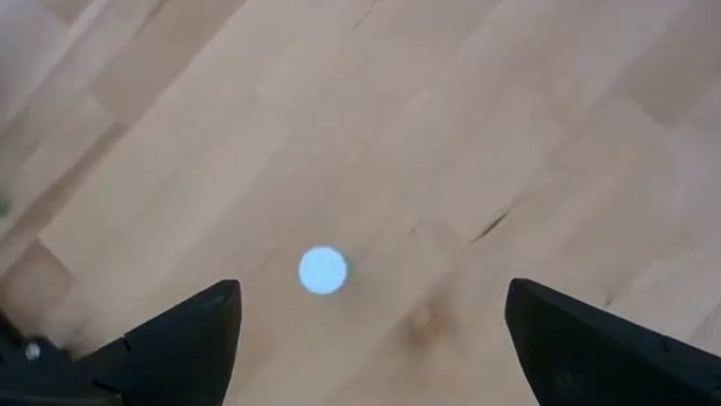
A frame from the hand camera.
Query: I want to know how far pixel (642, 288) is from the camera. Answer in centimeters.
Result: It's roughly 30.7 cm from the lens.
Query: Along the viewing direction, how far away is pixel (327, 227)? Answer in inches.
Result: Pixel (327, 227) sits about 12.5 in away.
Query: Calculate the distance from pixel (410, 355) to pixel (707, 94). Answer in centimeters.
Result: ~26.0 cm
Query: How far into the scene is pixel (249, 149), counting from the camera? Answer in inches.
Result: Somewhere near 12.9 in.
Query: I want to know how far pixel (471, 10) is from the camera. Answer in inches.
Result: It's roughly 13.0 in from the lens.
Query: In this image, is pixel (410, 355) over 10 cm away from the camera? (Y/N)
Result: Y
